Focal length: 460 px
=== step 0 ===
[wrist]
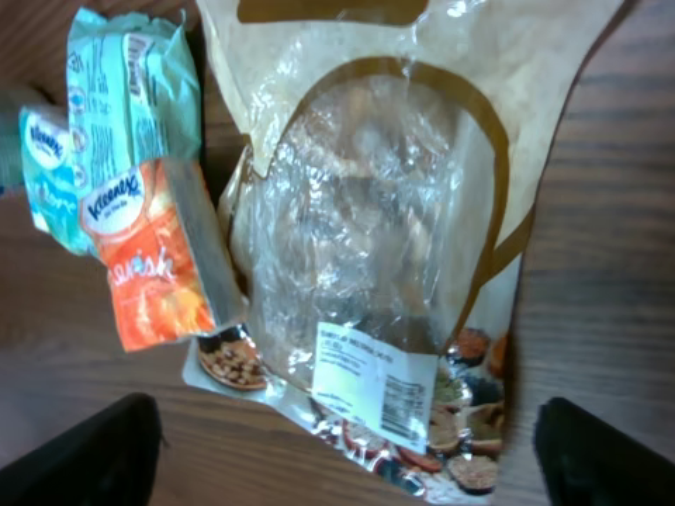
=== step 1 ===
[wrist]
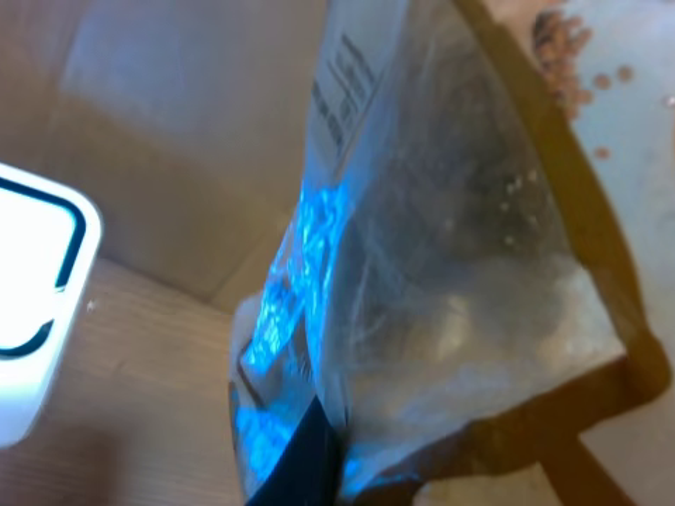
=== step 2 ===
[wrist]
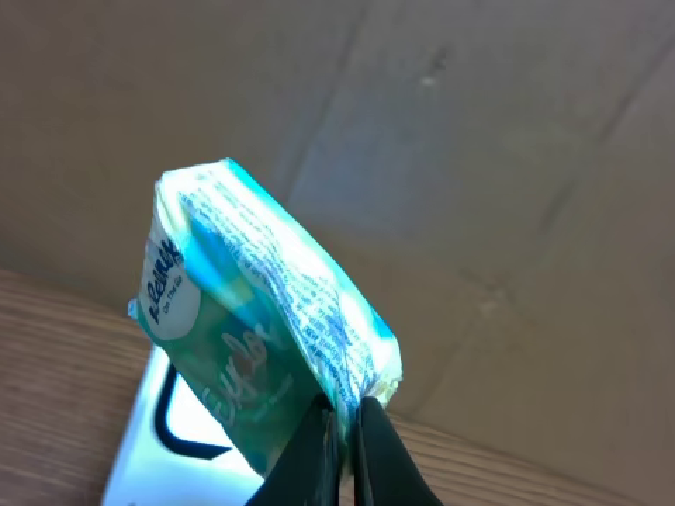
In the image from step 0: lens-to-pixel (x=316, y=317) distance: 176 mm
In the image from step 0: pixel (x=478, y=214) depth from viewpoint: 142 mm
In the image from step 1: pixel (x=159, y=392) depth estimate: 306 mm
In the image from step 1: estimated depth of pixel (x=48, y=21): 229 mm
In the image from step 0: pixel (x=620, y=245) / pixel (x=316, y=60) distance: 109 mm
